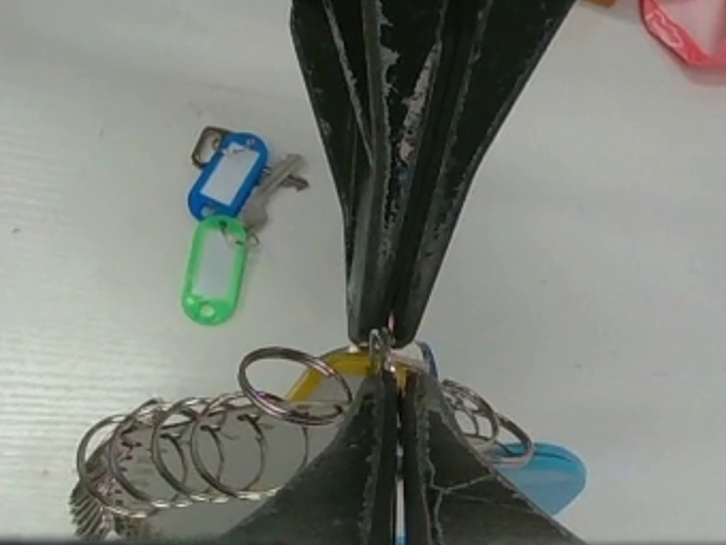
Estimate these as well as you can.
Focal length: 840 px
If rows were numbered upward starting from the bottom edge, which of the green-tagged key at (x=216, y=259) or the blue-tagged key at (x=231, y=174) would be in a lower-numbered row?
(a) the green-tagged key (b) the blue-tagged key
Answer: (a)
Would the blue-tagged key at (x=231, y=174) get closer to the centre if the camera's view shifted right?
(a) no (b) yes
Answer: (a)
To centre the blue-tagged key at (x=231, y=174) in a zoomed-in view, which direction should the view window pan, right or left?
(a) right (b) left
Answer: (b)
If a right-to-left scan line sweeps across the photo, does it pass the gripper after or before the green-tagged key at (x=216, y=259)?
(a) before (b) after
Answer: (a)
Which gripper side, left or right, should face away from the green-tagged key at (x=216, y=259) for a sideways push, as the camera sees it?
(a) left (b) right
Answer: (b)
